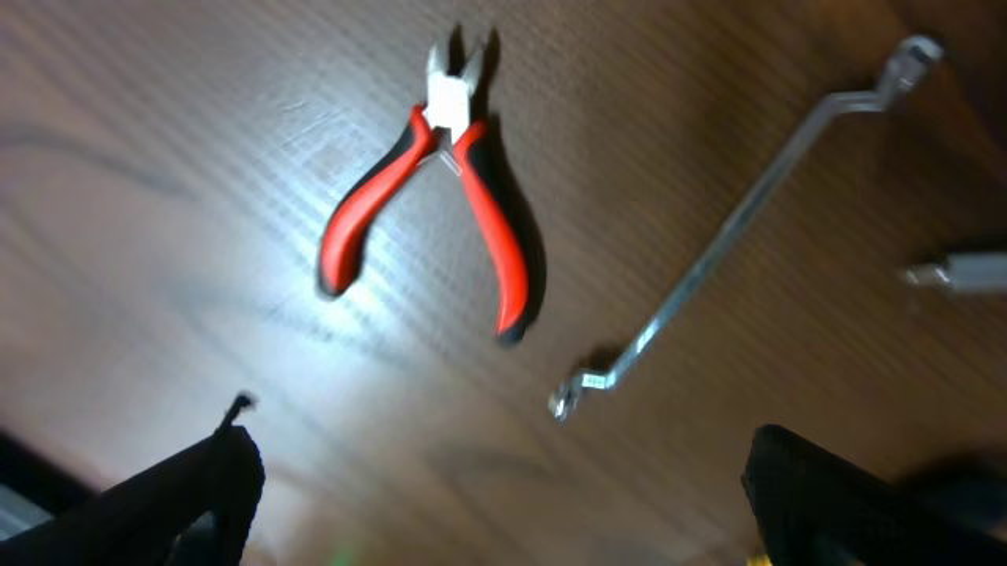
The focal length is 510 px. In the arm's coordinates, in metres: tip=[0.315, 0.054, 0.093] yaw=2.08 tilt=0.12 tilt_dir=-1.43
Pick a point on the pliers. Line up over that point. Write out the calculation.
Pliers: pixel (446, 115)
Spot straight below the gripper: (531, 280)
Error right in the picture: about -0.030 m
Error up in the picture: about 0.056 m
Picture right, in the arm's axes = (cos(yaw), sin(yaw)) = (cos(2.08), sin(2.08)) = (-0.487, 0.873)
Picture up, in the arm's axes = (-sin(yaw), cos(yaw)) = (-0.873, -0.487)
Move = error right * picture right + error up * picture up = -0.030 * (-0.487, 0.873) + 0.056 * (-0.873, -0.487) = (-0.034, -0.053) m
Goal = tip + move = (0.315, 0.054) + (-0.034, -0.053) = (0.281, 0.001) m
Distance to move = sqrt((-0.034)^2 + (-0.053)^2) = 0.063 m
Lined up to begin with (within 0.02 m)? 0.063 >= 0.02, so no
